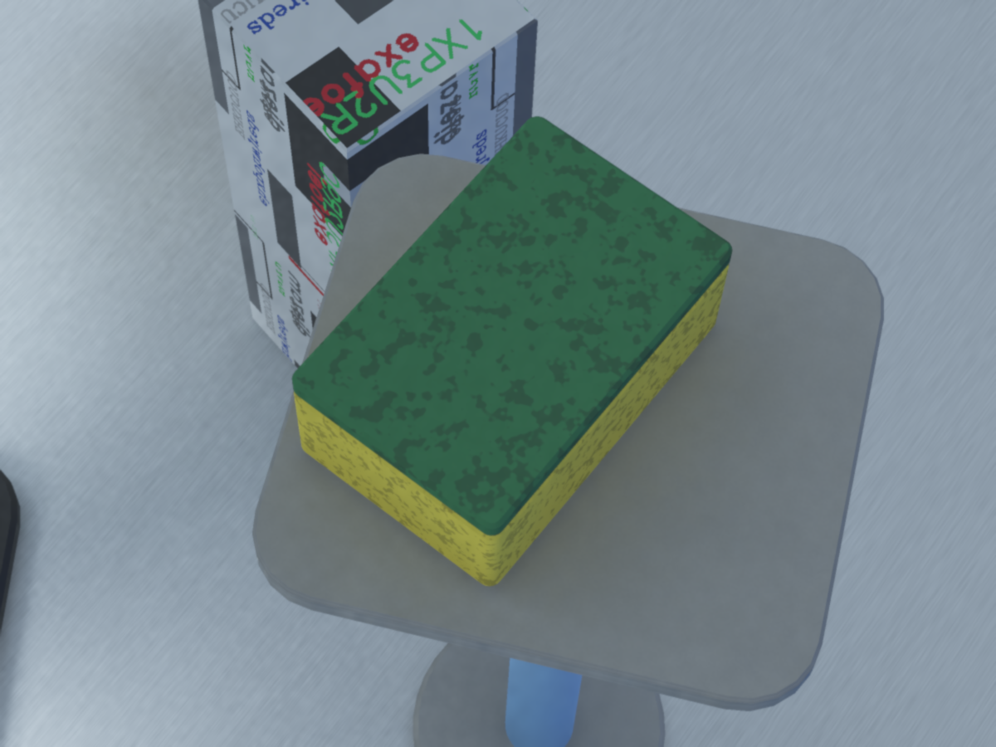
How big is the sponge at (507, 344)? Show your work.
Real size ≈ 9.8 cm
Edges: (374, 503), (642, 184)
Size in pixels = √((642 − 374)² + (503 − 184)²) = 417 px
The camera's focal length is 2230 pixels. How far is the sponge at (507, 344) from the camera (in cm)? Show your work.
Depth = focal length × real size / size in pixels = 2230 × 9.8 / 417 = 52.4 cm
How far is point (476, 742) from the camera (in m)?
0.77
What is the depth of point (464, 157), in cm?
69.3
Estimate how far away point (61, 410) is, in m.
0.83
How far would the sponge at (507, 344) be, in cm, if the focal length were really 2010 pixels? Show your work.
Depth = focal length × real size / size in pixels = 2010 × 9.8 / 417 = 47.2 cm
